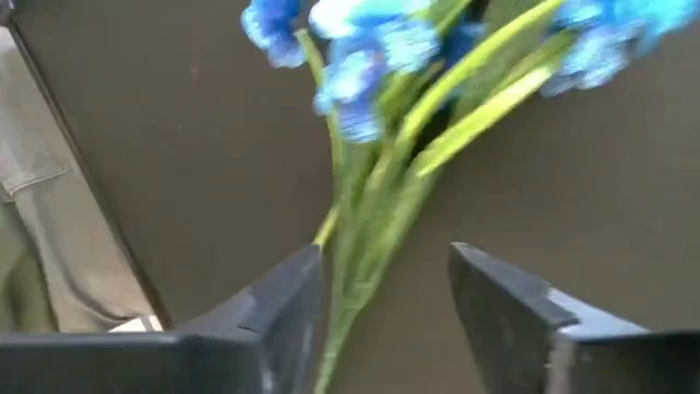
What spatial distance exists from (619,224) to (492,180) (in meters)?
0.050

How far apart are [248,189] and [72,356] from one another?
6.97 inches

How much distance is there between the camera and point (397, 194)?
162 millimetres

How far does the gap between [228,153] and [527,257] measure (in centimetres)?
16.5

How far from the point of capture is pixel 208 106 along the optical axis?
20.3 cm

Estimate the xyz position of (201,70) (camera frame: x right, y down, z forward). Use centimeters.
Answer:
(-8.7, -7.2, 19.9)

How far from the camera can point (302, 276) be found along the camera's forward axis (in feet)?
0.266

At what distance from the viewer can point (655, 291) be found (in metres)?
0.138

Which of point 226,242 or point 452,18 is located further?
point 226,242

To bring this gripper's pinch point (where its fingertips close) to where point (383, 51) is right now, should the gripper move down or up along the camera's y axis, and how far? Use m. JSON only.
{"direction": "up", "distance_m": 0.062}

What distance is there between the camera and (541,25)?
0.114m

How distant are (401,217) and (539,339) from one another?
4.19 inches

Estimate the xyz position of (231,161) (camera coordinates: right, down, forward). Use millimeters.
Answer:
(-73, -21, 206)

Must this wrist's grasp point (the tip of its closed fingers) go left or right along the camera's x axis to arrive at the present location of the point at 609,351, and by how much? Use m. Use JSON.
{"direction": "right", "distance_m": 0.024}

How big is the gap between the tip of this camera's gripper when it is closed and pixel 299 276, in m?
0.037

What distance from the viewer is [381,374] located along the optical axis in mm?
201

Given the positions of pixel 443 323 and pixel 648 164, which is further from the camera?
pixel 443 323

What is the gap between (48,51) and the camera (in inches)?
9.71

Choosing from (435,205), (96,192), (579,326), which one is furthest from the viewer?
(96,192)

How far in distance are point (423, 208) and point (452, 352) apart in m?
0.077

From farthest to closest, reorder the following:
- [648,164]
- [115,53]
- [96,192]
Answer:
[96,192]
[115,53]
[648,164]

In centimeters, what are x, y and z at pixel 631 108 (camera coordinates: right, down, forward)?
(9.9, -3.2, 12.7)

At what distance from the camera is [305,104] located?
0.584ft

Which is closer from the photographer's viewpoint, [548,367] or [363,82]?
[548,367]

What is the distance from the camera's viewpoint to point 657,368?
1.63 inches

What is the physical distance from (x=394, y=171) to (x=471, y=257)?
0.230ft

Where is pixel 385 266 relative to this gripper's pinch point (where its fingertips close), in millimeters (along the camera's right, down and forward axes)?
(4, 16, 72)
